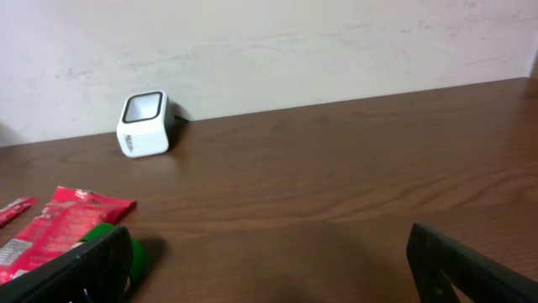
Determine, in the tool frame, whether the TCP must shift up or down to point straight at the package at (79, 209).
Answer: Down.
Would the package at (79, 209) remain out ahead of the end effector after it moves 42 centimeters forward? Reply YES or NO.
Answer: NO.
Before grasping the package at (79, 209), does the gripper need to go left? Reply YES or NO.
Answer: YES.
